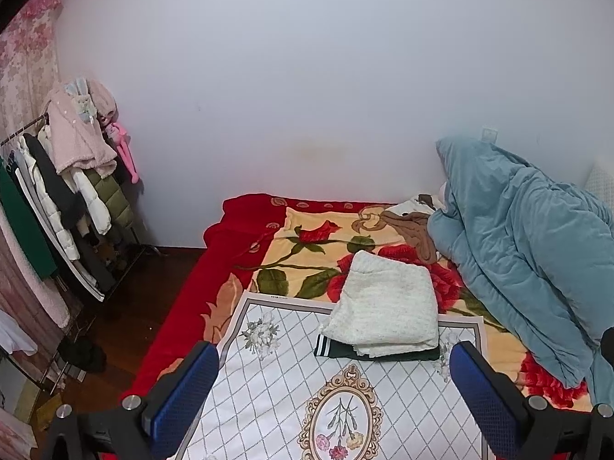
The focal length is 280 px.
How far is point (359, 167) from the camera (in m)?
1.320
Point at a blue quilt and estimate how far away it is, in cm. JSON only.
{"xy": [532, 244], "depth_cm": 75.5}
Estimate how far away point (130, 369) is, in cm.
117.2
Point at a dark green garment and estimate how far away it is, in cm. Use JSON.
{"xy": [326, 347], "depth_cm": 81.1}
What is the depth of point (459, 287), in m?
0.985
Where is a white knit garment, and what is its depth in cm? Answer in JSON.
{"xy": [385, 312], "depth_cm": 71.1}
